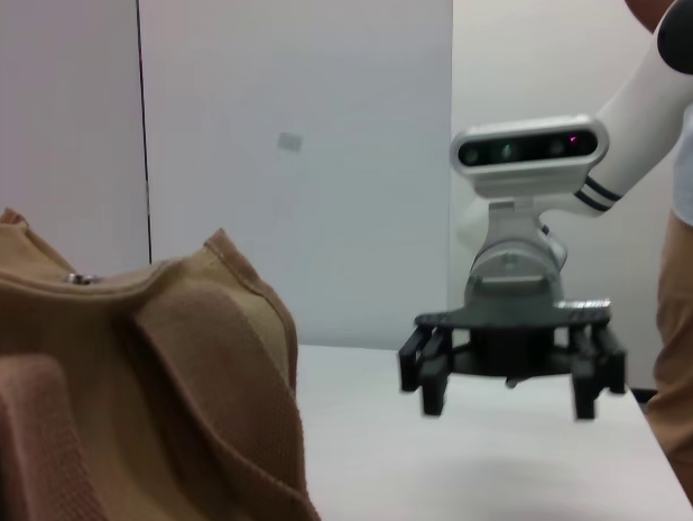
Prompt: Looking at this photo, is the point at (105, 193) or the point at (603, 48) farther from where the picture was taken?
a: the point at (603, 48) b: the point at (105, 193)
Response: a

Prompt: In this picture, how far from the camera is the point at (252, 25)?
a: 33.9 centimetres b: 21.6 centimetres c: 53.1 centimetres d: 83.1 centimetres
Response: d

Prompt: At what distance from the camera does the point at (509, 405) appear?
a: 137.1 centimetres b: 64.6 centimetres
Response: b

Prompt: Is distance camera to the point at (204, 162) smaller than 36 centimetres?
a: No b: Yes
Response: a

Prompt: Work out how far the point at (357, 209) is from the camera's viewpoint.
a: 85.0 centimetres b: 39.6 centimetres c: 8.6 centimetres d: 18.5 centimetres
Response: a

